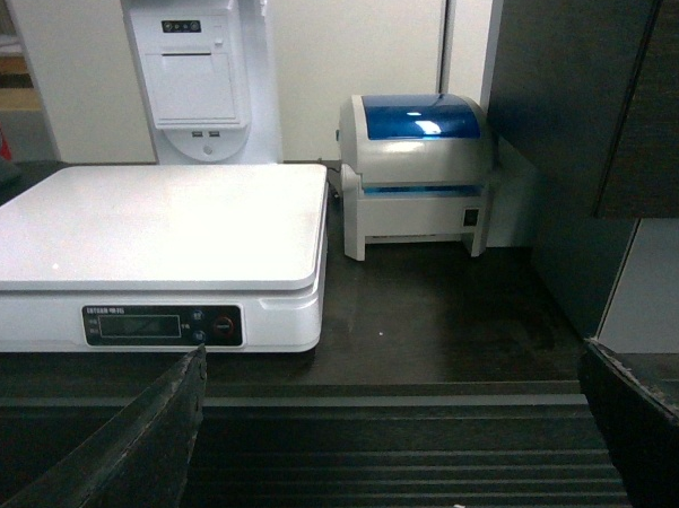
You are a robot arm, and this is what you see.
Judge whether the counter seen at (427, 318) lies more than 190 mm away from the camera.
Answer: Yep.
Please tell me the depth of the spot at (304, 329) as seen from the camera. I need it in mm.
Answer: Approximately 383 mm.
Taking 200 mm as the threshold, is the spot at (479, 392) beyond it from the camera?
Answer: Yep.
